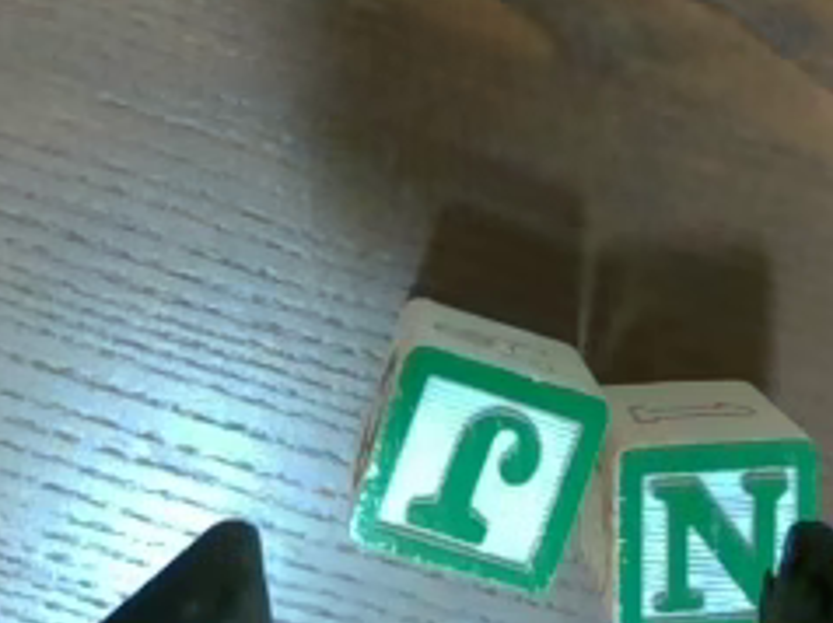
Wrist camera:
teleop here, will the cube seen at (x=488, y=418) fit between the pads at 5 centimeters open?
Yes
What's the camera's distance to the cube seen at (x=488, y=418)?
About 15.7 centimeters from the camera.
